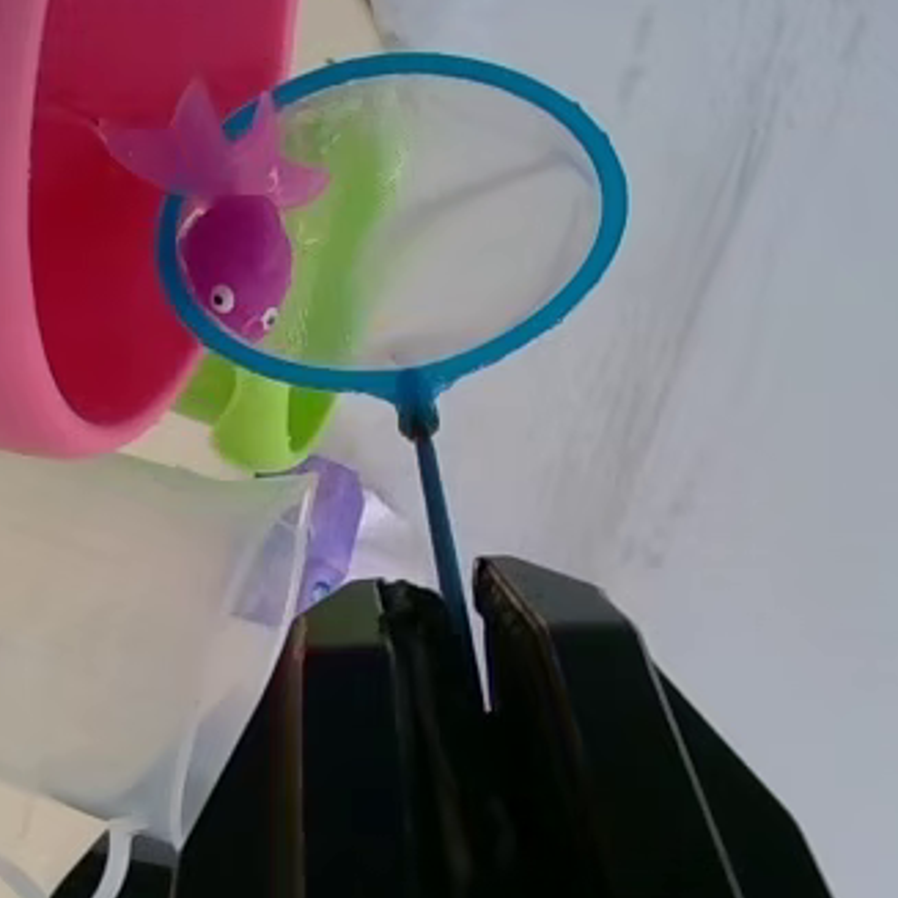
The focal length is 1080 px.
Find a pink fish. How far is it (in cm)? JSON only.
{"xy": [237, 185], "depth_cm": 17.0}
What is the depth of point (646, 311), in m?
0.695
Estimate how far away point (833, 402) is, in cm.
66.0
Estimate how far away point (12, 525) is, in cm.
24.5
